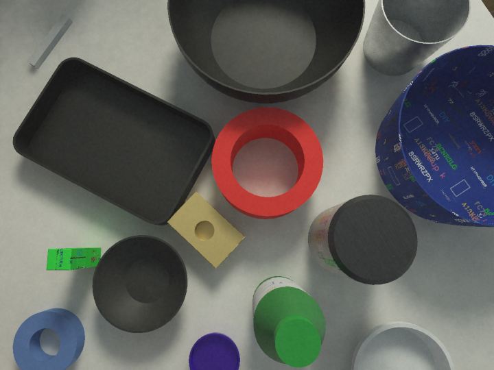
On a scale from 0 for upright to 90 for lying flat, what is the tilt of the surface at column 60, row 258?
90°
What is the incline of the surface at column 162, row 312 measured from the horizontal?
47°
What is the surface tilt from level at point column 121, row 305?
44°
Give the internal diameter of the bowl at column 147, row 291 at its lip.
9.3 centimeters
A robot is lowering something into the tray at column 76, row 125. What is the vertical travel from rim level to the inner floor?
2.5 centimeters
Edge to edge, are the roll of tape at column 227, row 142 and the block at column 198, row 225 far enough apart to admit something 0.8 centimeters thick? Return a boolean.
true
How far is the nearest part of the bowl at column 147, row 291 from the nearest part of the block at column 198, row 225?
1.5 centimeters
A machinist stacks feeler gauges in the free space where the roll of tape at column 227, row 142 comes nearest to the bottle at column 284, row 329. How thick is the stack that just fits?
6.3 centimeters
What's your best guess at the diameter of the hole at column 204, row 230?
2.1 centimeters
